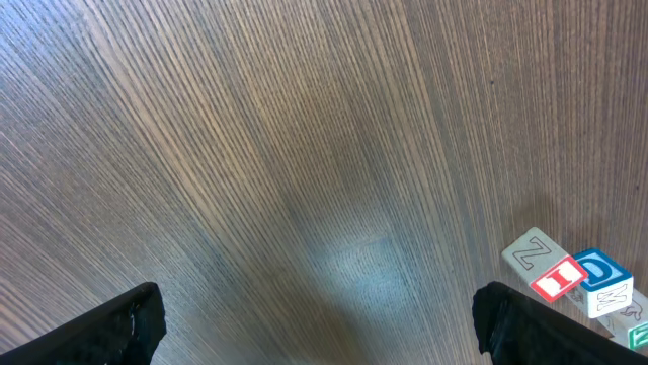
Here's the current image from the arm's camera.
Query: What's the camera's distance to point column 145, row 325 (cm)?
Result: It's about 8.6 centimetres away.
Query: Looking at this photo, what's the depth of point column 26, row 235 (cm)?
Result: Point column 26, row 235 sits about 17.7 centimetres away.
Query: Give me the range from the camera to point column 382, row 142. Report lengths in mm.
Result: Depth: 177 millimetres.
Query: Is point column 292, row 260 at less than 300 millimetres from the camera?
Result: Yes.
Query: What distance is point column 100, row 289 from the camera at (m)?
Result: About 0.200 metres from the camera.
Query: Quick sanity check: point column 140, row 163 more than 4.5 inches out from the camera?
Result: Yes.
